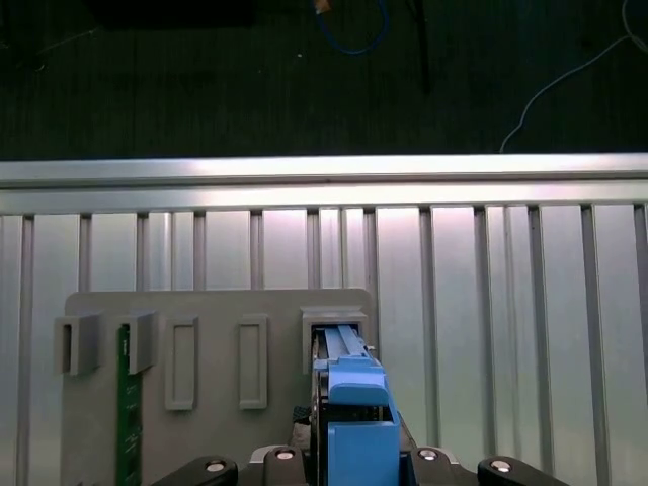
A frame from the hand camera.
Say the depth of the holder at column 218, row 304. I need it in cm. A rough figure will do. 27 centimeters or so.
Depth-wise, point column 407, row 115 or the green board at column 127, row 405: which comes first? The green board at column 127, row 405, by the look of it.
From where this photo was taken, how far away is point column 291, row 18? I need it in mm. Close to 1111 millimeters.
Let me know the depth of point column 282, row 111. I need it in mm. Its depth is about 1095 millimeters.
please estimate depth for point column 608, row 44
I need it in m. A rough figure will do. Roughly 1.15 meters.
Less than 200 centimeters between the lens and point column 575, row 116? yes
